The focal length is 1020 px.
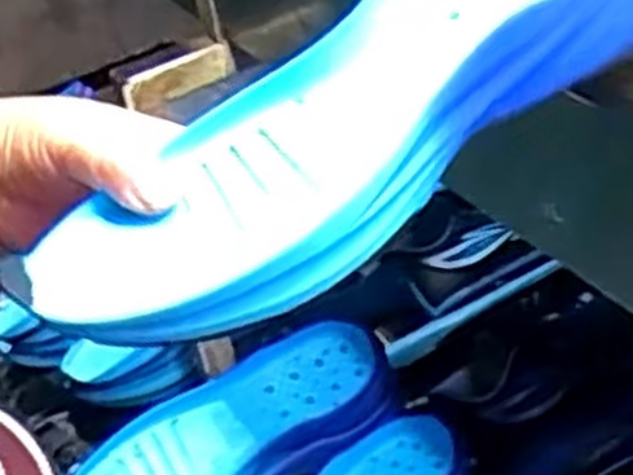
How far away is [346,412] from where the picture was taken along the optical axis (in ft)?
2.601

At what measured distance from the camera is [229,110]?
0.384 m

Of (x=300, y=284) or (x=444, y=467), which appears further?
(x=444, y=467)

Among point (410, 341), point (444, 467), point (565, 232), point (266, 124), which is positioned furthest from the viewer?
point (410, 341)

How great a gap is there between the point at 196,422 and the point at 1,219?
41.1cm

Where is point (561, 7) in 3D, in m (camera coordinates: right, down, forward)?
(0.076, -0.072, 0.310)

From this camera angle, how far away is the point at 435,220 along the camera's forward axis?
104.4 cm

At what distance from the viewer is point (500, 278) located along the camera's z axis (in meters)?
1.021

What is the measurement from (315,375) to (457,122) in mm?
505

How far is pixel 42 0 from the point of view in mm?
2036

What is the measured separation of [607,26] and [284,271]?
131 mm

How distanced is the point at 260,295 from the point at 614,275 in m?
0.174

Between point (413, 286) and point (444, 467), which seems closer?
point (444, 467)

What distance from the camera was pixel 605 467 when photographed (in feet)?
2.590

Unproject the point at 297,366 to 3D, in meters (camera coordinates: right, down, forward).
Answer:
(-0.015, 0.102, 0.812)

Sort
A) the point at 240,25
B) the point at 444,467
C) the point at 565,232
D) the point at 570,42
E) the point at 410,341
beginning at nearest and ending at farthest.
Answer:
the point at 570,42 → the point at 565,232 → the point at 240,25 → the point at 444,467 → the point at 410,341

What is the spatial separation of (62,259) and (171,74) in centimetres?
32.6

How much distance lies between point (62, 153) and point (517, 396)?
559 mm

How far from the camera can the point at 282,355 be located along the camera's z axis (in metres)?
0.819

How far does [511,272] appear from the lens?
102.4 centimetres

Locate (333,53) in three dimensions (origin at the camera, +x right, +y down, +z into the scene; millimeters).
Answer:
(6, -67, 371)

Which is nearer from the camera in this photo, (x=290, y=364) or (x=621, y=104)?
(x=621, y=104)

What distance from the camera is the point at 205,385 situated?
81.1cm
